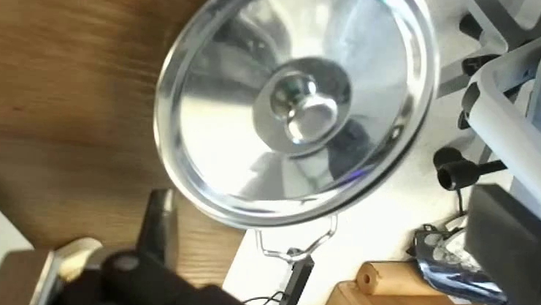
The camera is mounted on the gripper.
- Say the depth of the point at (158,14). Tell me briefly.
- 18.4cm or so.
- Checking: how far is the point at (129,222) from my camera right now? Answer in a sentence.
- The camera is 22.9cm from the point at (129,222).
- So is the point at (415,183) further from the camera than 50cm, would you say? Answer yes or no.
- yes
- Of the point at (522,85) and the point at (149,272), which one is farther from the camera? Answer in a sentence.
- The point at (522,85) is further.
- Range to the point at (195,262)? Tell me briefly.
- 25.4cm, roughly.
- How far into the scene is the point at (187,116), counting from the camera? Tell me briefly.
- About 17.8cm.
